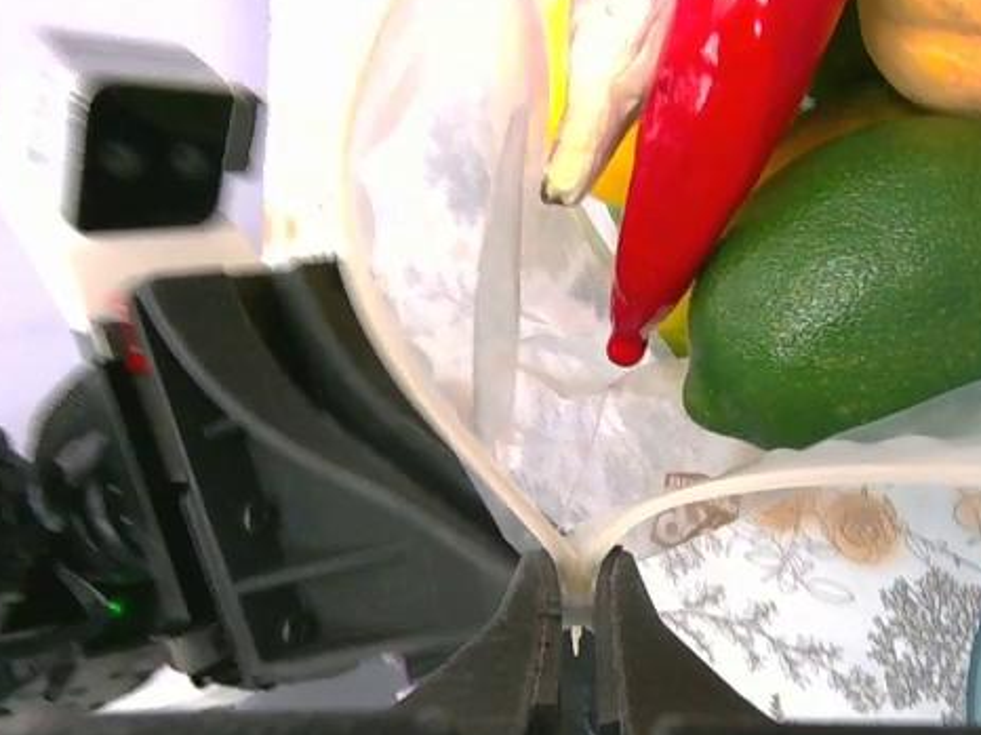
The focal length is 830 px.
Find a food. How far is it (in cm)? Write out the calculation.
Location: (912, 266)
Opposite edges: (834, 142), (929, 397)
Span in pixels = sqrt((929 - 834)**2 + (397 - 142)**2) = 272 px
Physical span ~ 4.9 cm
Distance from the camera = focal length * physical span / span in pixels = 830 * 4.9 / 272 = 15.0 cm
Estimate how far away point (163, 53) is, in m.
0.209
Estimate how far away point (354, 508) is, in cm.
17.7
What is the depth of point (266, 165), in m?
0.598
